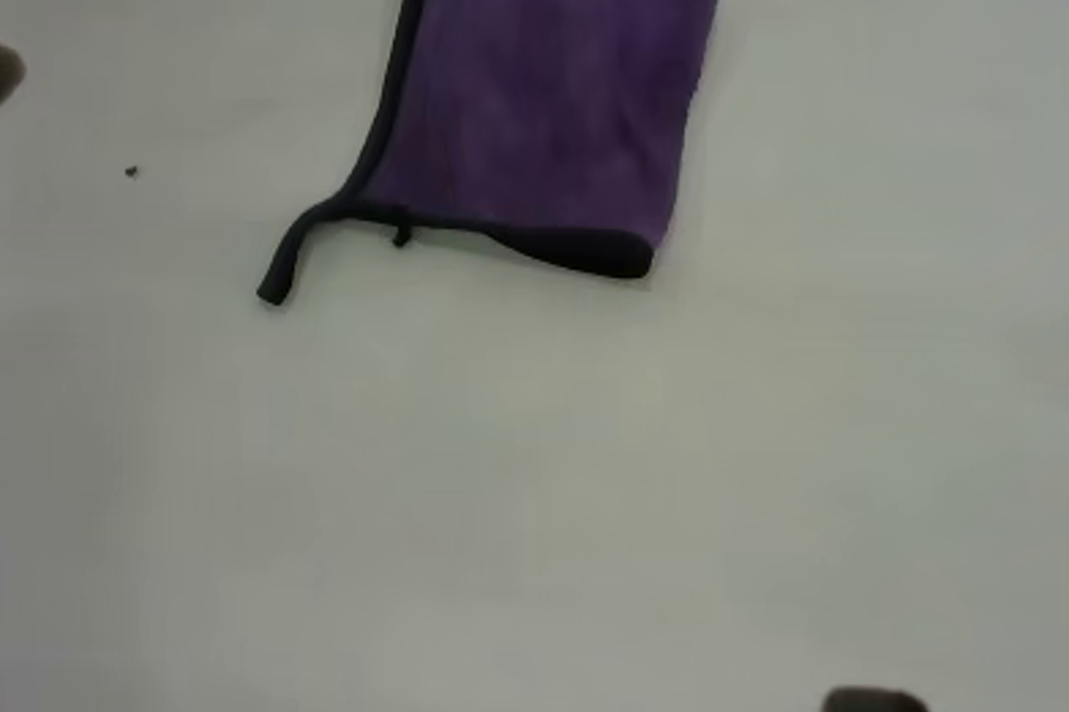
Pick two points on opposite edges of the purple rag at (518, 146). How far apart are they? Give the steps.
Actual size: about 10.7 cm
Edges: (376, 112), (675, 185)
Apparent size = sqrt((675 - 376)^2 + (185 - 112)^2) = 308 px
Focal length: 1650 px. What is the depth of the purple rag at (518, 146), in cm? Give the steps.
Distance from the camera = focal length * actual size / apparent size = 1650 * 10.7 / 308 = 57.3 cm
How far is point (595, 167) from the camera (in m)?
0.56
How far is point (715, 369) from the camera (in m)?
0.54
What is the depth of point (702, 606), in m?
0.49
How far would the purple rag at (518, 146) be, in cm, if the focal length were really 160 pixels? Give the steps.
Distance from the camera = focal length * actual size / apparent size = 160 * 10.7 / 308 = 5.6 cm
